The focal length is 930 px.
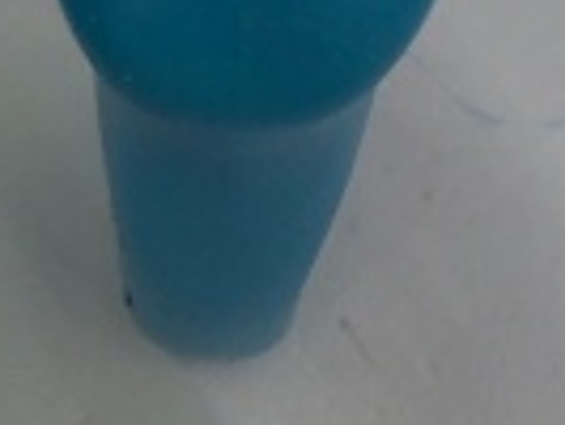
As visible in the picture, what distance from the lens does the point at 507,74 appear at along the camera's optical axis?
0.274 metres

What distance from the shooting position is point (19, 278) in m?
0.239

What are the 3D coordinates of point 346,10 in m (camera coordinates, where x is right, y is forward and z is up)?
(0.006, 0.098, 0.021)

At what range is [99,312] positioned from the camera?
0.779 ft

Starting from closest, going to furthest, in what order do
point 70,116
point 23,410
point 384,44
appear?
point 384,44
point 23,410
point 70,116

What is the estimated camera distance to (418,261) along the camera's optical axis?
0.251 meters

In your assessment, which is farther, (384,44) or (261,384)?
(261,384)

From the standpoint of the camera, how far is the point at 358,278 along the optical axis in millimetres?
248

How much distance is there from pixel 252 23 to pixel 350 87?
0.015m

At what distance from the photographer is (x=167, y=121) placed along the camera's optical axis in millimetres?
111

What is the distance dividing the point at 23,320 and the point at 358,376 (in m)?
0.087

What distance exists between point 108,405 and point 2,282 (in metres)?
0.044

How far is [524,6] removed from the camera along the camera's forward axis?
0.282m

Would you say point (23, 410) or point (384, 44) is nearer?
point (384, 44)

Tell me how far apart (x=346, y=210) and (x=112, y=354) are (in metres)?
0.073

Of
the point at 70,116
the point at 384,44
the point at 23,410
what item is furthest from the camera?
the point at 70,116

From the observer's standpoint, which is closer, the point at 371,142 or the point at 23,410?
the point at 23,410

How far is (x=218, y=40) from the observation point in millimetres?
98

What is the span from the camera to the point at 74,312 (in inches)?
9.33

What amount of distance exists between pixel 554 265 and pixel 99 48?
17.8cm

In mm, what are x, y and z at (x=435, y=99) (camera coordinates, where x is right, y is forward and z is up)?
(41, 269, 31)

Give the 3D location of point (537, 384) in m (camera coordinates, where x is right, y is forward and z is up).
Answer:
(0.061, 0.241, -0.043)
